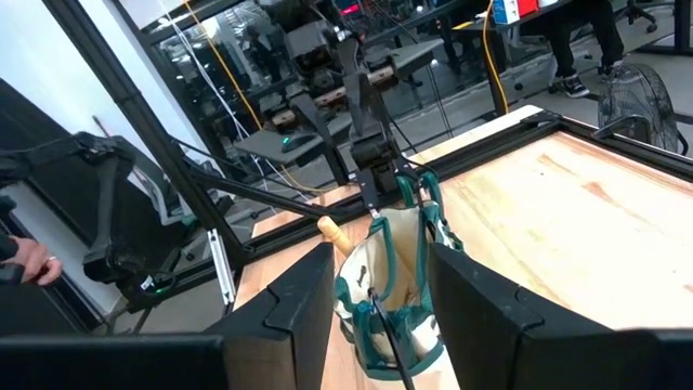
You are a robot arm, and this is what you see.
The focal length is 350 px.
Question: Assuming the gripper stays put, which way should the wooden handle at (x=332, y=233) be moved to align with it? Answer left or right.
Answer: right

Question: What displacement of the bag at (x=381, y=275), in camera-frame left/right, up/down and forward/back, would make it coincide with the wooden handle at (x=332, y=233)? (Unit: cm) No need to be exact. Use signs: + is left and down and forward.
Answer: 5, -4, 3

